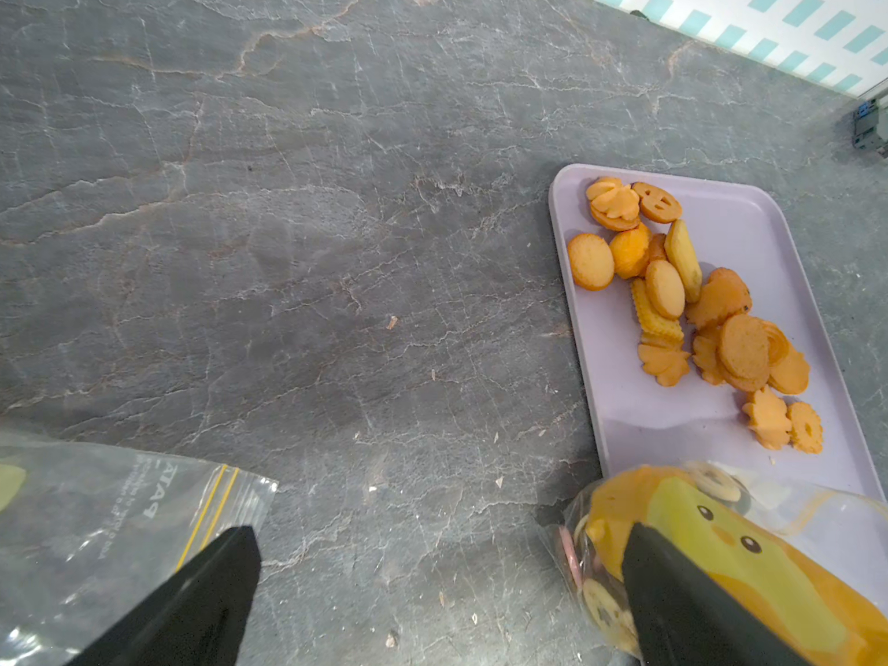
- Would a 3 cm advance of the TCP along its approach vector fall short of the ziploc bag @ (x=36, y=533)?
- Yes
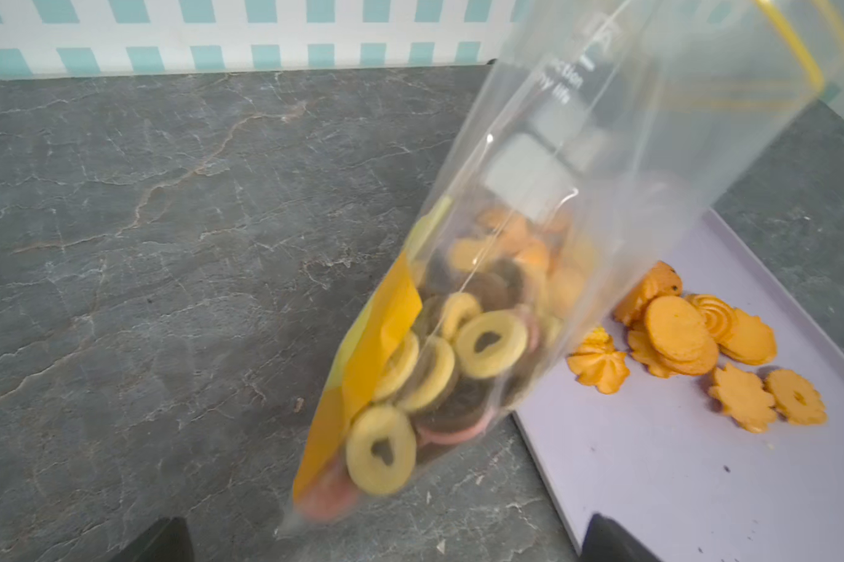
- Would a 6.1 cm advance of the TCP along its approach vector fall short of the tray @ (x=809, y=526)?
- Yes
